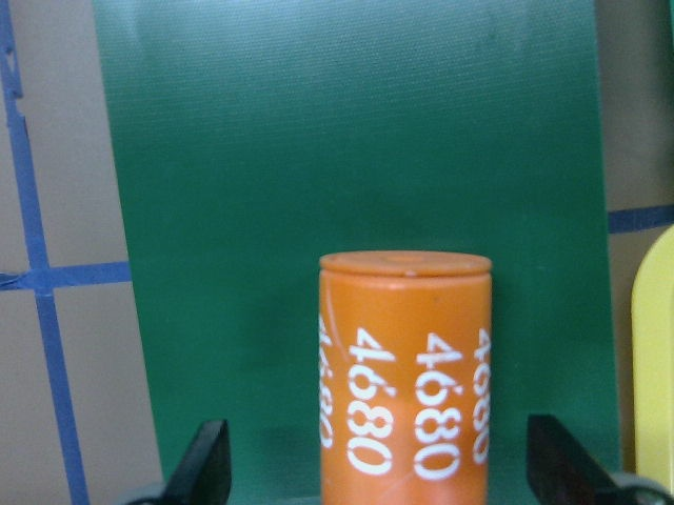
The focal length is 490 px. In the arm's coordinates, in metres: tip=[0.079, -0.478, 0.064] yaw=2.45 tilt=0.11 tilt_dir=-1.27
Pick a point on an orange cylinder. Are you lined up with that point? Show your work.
Orange cylinder: at (405, 318)
Going straight down, the gripper lands at: (375, 428)
Gap right in the image ≈ 0.008 m
Gap up in the image ≈ 0.043 m
Image right, in the arm's axes = (cos(yaw), sin(yaw)) = (cos(2.45), sin(2.45)) = (-0.770, 0.638)
Image up, in the arm's axes = (-sin(yaw), cos(yaw)) = (-0.638, -0.770)
Move = gap right × image right + gap up × image up = 0.008 × (-0.770, 0.638) + 0.043 × (-0.638, -0.770) = (-0.034, -0.028) m
New position = tip + move = (0.079, -0.478) + (-0.034, -0.028) = (0.045, -0.506) m
Length of the move = √((-0.034)² + (-0.028)²) = 0.044 m
Lined up (within 0.02 m)? 0.044 ≥ 0.02, so no
